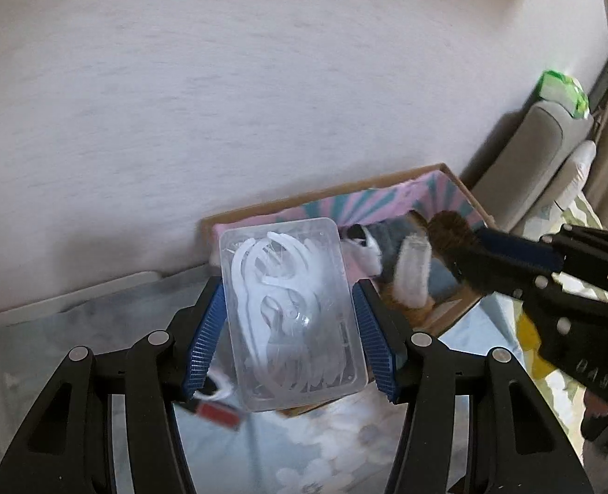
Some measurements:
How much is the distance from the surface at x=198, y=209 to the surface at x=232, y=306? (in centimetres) 17.4cm.
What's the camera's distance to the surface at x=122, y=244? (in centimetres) 24.2cm.
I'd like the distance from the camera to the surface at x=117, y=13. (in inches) 3.5in.
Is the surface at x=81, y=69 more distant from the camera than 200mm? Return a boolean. False
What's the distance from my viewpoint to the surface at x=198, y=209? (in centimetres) 26.1cm.
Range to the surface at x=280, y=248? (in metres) 0.126m.
